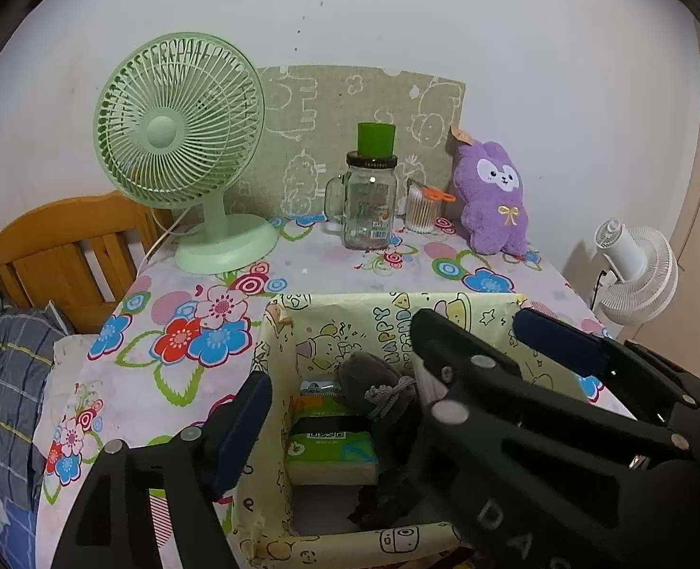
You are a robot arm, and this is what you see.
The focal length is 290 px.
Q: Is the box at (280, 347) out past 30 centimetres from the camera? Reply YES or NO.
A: NO
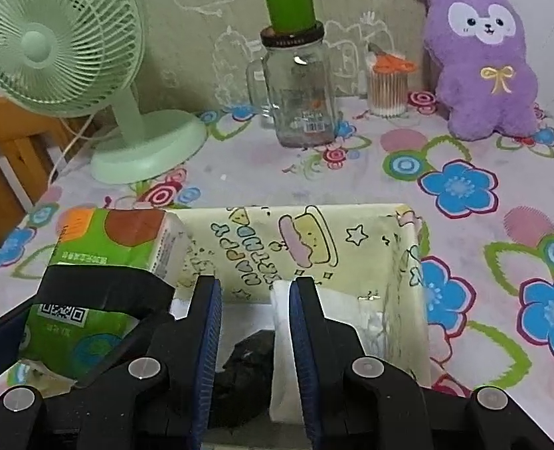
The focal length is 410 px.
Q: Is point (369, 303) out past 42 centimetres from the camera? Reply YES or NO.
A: NO
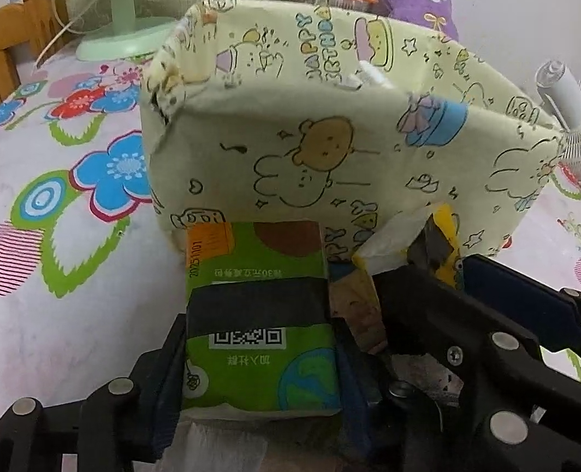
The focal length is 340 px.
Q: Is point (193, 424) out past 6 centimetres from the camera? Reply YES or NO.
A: YES
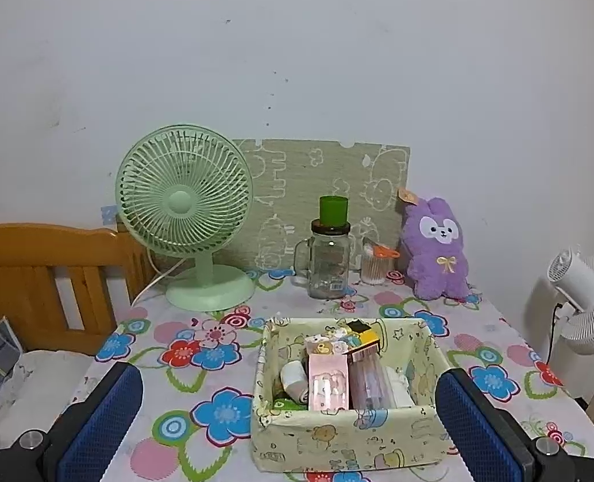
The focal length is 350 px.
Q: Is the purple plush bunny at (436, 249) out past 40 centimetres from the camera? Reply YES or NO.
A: YES
